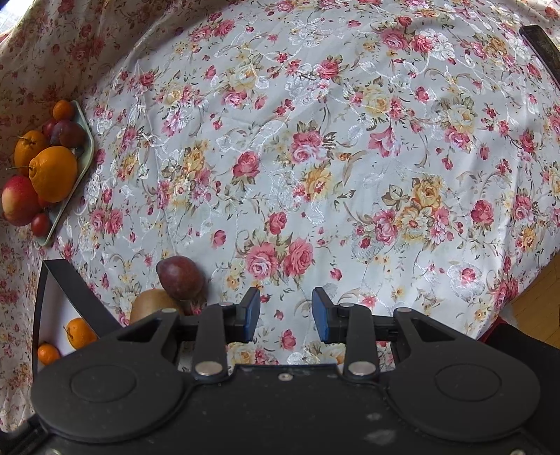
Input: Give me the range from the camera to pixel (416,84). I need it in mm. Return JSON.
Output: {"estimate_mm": 188}
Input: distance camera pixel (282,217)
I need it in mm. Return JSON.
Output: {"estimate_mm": 204}
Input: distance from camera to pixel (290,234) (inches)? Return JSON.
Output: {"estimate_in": 8.0}
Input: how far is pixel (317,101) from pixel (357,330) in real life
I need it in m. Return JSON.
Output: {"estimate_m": 0.187}
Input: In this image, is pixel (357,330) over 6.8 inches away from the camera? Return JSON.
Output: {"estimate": false}
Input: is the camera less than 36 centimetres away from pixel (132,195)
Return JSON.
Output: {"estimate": true}
